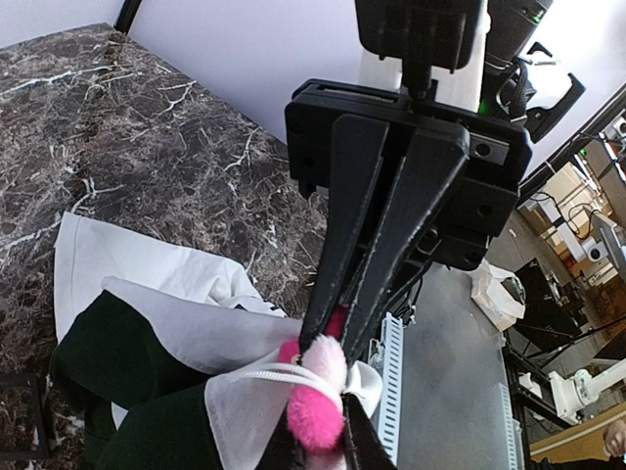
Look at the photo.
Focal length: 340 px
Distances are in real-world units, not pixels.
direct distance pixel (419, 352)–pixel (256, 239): 33 cm
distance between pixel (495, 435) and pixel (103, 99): 93 cm
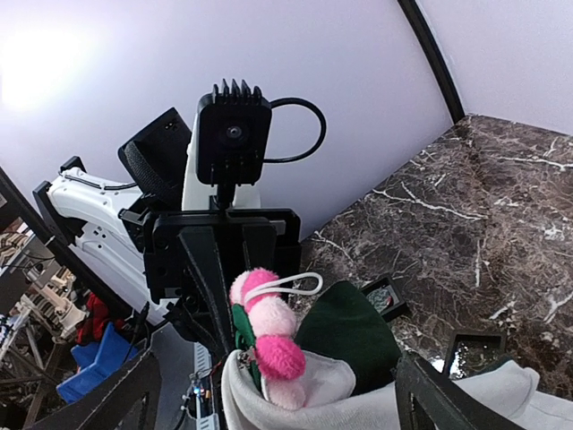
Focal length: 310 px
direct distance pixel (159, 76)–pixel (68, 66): 21 cm
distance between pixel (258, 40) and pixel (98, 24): 34 cm
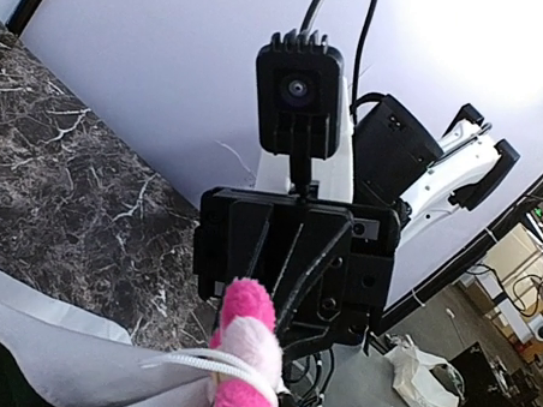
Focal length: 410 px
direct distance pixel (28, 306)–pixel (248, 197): 27 cm
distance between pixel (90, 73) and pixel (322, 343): 74 cm
